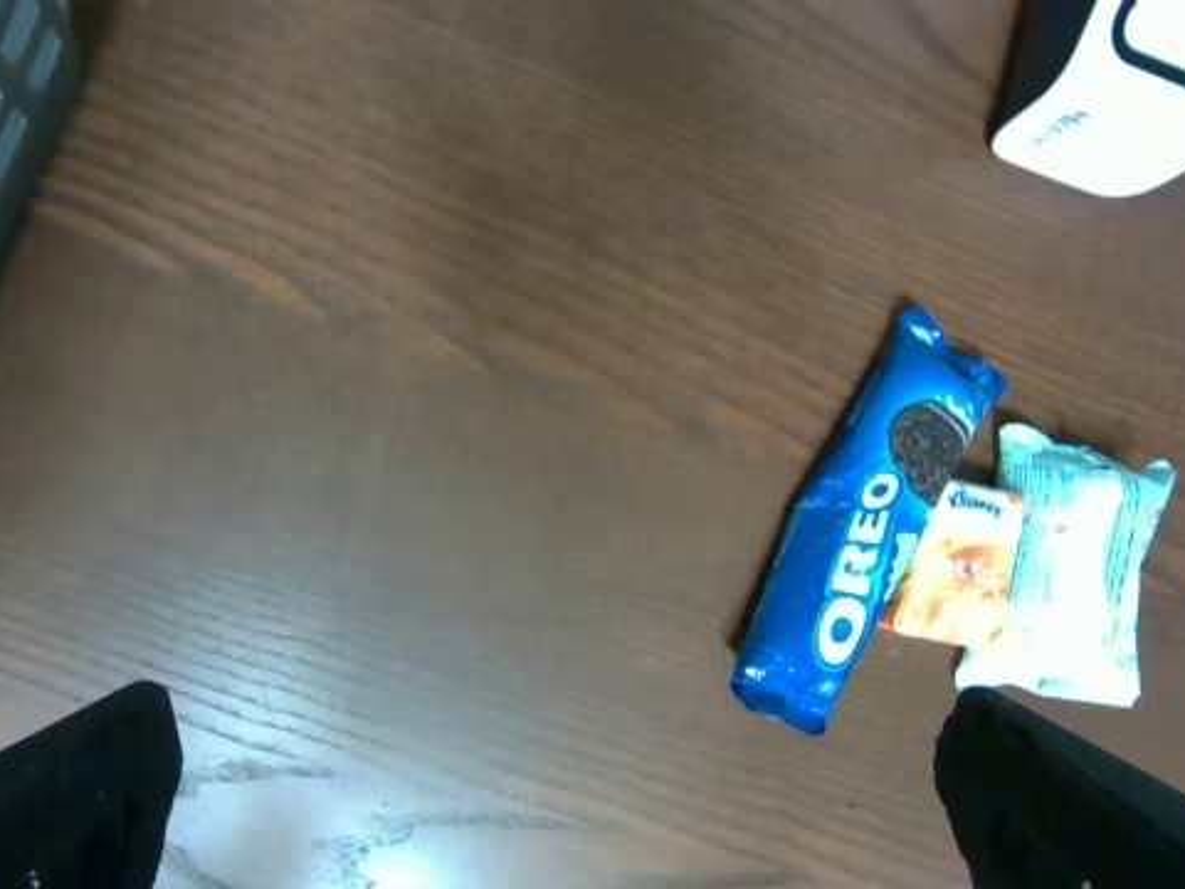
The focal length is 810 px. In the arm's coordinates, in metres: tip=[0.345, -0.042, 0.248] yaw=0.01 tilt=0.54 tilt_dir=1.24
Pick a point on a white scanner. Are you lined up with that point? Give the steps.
White scanner: at (1136, 72)
Spot straight below the gripper: (434, 550)
Error right in the image ≈ 0.289 m
Error up in the image ≈ 0.208 m
Image right, in the arm's axes = (cos(yaw), sin(yaw)) = (cos(0.01), sin(0.01)) = (1.000, 0.010)
Image up, in the arm's axes = (-sin(yaw), cos(yaw)) = (-0.010, 1.000)
Move = error right × image right + error up × image up = 0.289 × (1.000, 0.010) + 0.208 × (-0.010, 1.000) = (0.287, 0.211) m
New position = tip + move = (0.345, -0.042) + (0.287, 0.211) = (0.632, 0.169) m
Distance to move = √(0.287² + 0.211²) = 0.356 m
Lined up (within 0.02 m)? 0.356 ≥ 0.02, so no
